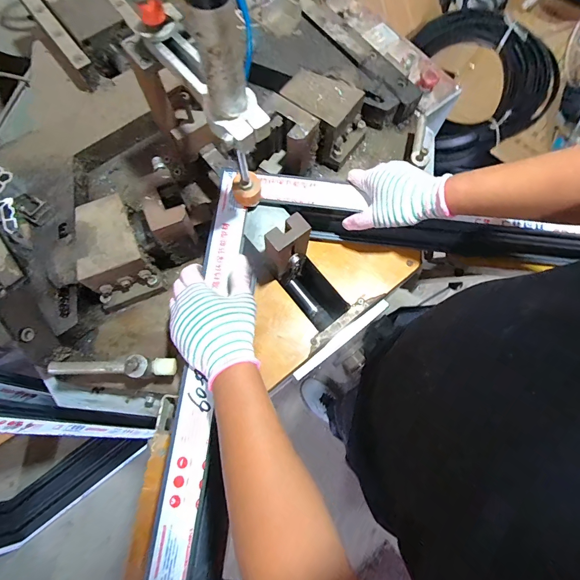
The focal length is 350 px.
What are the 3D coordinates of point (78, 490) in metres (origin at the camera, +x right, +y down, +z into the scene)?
(-0.798, 0.758, 1.335)

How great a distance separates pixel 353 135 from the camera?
596 millimetres

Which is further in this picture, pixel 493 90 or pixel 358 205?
pixel 493 90

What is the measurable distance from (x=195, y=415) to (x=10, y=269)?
335 millimetres

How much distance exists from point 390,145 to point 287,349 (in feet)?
1.34

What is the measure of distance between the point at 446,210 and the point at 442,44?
1396mm

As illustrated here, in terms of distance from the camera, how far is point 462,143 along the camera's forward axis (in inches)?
53.95

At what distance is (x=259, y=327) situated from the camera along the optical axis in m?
0.53

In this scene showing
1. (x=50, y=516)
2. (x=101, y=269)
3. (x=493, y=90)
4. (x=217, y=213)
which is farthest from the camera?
(x=493, y=90)

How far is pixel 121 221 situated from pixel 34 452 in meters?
1.36

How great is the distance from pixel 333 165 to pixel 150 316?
0.39 meters

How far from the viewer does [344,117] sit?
0.54 m

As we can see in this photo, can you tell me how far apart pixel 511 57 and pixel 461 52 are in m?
0.18

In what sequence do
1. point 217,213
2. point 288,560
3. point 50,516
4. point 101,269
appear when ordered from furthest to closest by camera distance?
point 50,516
point 217,213
point 101,269
point 288,560

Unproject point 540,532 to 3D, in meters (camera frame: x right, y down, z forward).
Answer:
(0.226, 0.219, 0.319)

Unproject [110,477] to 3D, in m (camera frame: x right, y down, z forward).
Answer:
(-0.658, 0.688, 1.300)

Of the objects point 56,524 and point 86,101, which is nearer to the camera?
point 86,101

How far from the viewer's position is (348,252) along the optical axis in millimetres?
570

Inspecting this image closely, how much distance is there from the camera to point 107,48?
0.62m

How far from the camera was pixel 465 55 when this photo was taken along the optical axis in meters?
1.42

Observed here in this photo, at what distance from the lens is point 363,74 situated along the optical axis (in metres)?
0.61

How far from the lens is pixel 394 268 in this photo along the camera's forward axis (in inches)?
22.33

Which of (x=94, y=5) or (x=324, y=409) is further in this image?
(x=324, y=409)
